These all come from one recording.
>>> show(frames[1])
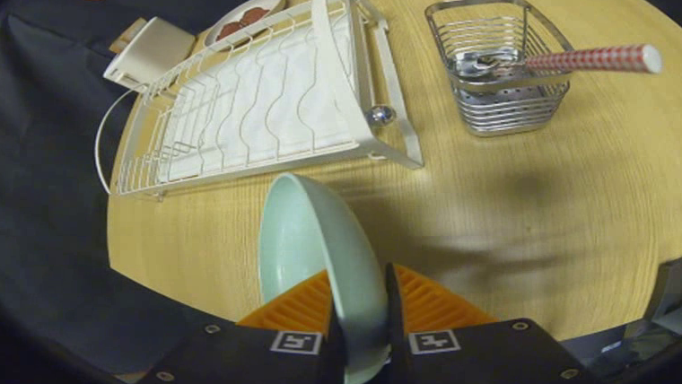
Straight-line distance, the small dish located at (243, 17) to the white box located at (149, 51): 21.9 cm.
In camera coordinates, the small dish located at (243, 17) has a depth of 43.3 cm.
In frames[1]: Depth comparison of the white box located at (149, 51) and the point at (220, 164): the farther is the white box located at (149, 51).
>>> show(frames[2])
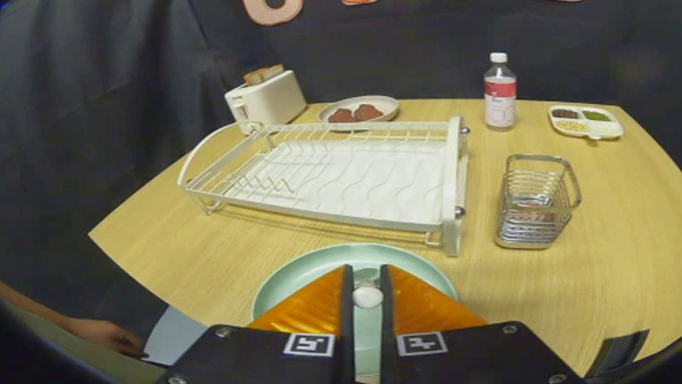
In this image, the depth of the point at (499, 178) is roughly 41.1 cm.
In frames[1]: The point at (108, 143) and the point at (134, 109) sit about 37.8 cm from each other.
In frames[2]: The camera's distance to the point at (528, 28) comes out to 46.9 cm.
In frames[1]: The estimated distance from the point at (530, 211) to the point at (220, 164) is 35.7 cm.
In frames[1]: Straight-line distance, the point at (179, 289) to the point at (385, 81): 42.3 cm.
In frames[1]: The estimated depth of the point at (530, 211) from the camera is 19.6 cm.
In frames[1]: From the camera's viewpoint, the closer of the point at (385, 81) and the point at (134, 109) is the point at (385, 81).
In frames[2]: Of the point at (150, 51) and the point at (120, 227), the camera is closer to the point at (120, 227).
